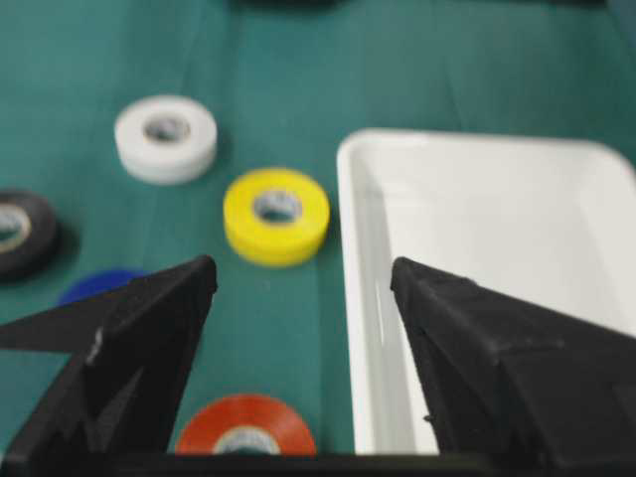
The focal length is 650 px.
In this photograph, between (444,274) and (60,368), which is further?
(444,274)

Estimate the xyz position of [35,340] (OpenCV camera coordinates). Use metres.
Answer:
(-0.040, 0.013, 0.093)

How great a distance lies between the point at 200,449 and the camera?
335mm

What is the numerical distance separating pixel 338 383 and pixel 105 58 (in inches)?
14.34

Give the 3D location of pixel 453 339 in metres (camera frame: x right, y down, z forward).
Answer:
(0.024, 0.016, 0.109)

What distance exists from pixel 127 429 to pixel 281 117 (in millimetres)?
443

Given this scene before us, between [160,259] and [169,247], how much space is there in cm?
1.1

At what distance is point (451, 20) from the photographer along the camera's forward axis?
0.663 meters

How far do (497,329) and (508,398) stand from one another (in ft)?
0.046

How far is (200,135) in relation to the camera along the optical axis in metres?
0.484

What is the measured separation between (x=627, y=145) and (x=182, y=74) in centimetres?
39.1

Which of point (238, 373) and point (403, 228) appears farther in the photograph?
point (403, 228)

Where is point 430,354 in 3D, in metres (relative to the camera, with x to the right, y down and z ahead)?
(0.024, 0.022, 0.130)

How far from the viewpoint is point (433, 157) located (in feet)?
1.570

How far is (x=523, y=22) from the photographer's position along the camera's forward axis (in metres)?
0.675

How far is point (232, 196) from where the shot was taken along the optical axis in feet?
1.476

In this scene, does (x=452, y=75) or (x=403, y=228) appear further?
(x=452, y=75)

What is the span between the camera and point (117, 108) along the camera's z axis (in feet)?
1.721

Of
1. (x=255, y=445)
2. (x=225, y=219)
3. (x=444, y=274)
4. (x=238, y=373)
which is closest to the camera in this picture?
(x=444, y=274)

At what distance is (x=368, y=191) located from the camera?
48.5 centimetres

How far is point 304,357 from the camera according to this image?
0.395m

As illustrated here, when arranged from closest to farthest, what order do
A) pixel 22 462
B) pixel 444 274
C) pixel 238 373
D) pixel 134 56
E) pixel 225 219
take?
pixel 22 462, pixel 444 274, pixel 238 373, pixel 225 219, pixel 134 56

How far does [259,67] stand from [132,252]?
0.762ft
